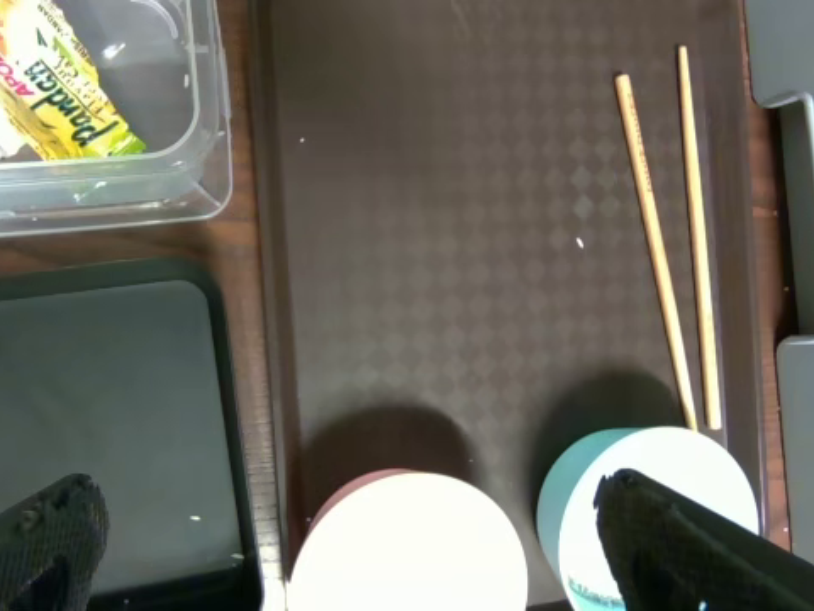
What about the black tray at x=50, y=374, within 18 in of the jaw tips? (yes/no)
Yes.

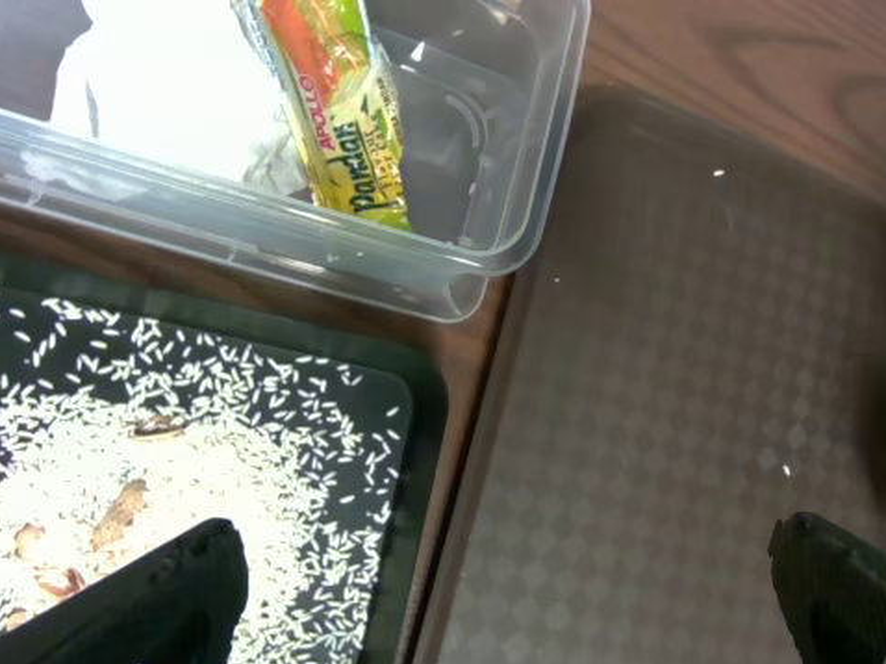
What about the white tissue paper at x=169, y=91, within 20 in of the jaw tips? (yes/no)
Yes.

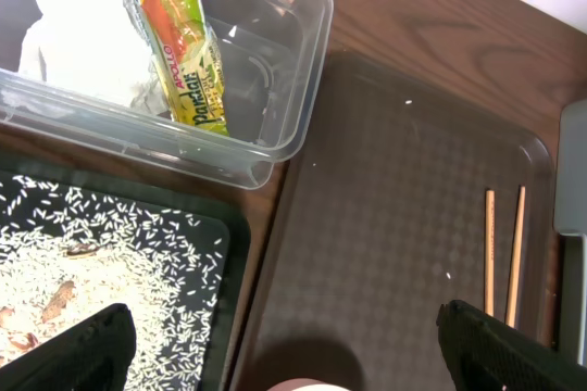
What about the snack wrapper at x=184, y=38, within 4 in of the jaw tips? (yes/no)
No.

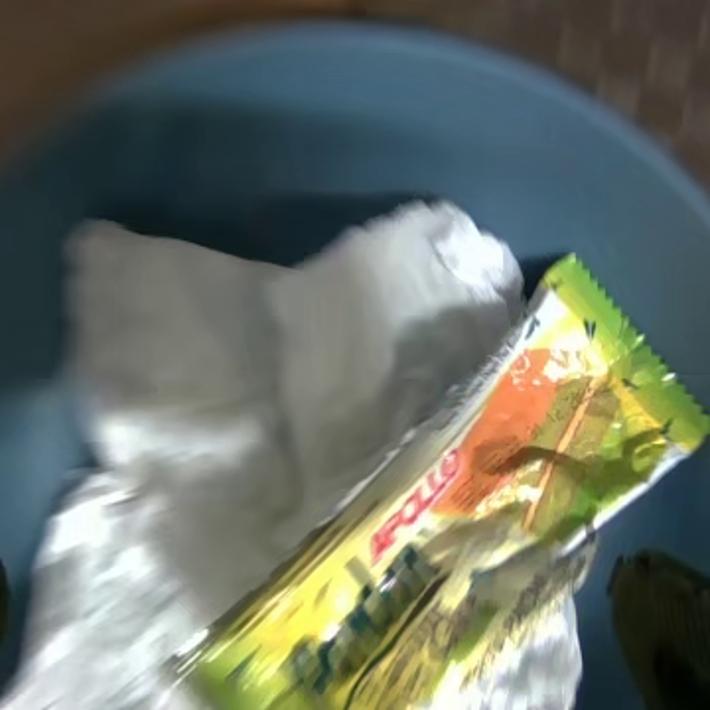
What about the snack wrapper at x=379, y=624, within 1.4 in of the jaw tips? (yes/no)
No.

